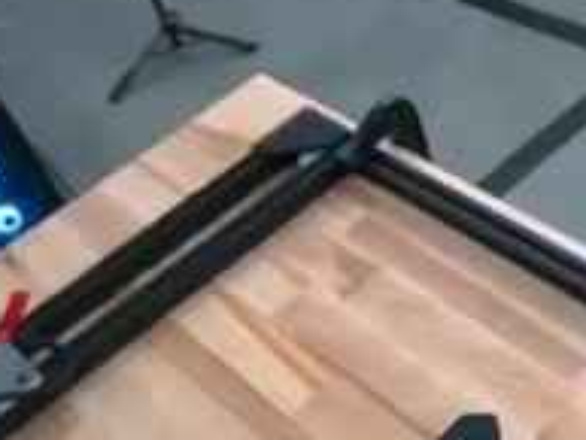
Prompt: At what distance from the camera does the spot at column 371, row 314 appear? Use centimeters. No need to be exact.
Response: Roughly 69 centimeters

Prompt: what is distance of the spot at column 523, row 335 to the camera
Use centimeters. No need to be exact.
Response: Roughly 63 centimeters

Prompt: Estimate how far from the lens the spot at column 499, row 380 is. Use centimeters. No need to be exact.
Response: Roughly 61 centimeters

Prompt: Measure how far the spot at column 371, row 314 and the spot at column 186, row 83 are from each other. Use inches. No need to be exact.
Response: Roughly 83 inches

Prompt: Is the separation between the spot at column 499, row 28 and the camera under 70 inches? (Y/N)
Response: N

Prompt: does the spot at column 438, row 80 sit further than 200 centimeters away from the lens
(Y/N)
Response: Y

